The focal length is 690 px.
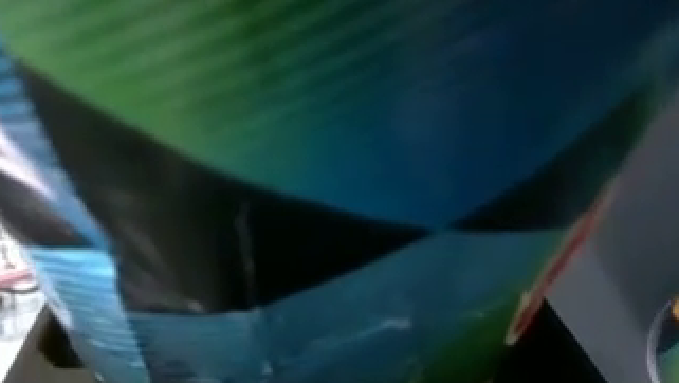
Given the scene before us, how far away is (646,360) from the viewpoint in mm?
225

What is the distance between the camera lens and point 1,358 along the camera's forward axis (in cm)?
107.2

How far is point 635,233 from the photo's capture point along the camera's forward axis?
0.25 m

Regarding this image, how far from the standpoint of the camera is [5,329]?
43.15 inches
